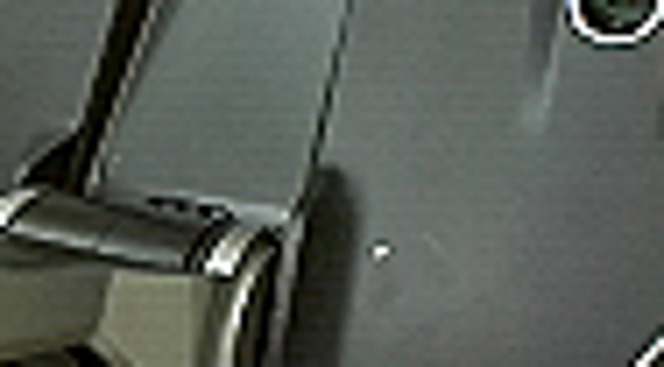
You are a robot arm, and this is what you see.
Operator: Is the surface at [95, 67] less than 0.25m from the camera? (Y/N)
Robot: N
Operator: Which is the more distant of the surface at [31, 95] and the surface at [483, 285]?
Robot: The surface at [31, 95]
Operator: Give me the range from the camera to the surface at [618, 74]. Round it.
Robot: Roughly 0.42m
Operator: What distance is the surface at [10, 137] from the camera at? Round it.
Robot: Roughly 0.49m
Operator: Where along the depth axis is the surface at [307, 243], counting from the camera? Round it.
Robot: Roughly 0.43m
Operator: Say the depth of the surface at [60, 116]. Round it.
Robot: Roughly 0.49m
